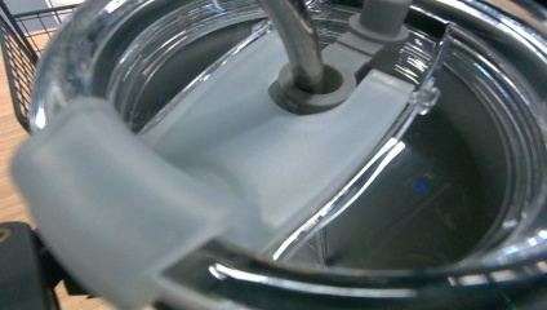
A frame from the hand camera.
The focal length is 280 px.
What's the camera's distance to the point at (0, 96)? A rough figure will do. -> 275 millimetres
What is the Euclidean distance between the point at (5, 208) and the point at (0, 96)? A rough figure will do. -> 146 millimetres
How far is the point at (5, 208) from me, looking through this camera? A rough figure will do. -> 199 millimetres
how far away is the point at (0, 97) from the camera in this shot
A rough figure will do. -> 274 millimetres
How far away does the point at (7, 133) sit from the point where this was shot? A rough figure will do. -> 245 millimetres
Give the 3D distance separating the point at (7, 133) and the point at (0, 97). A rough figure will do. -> 59 millimetres
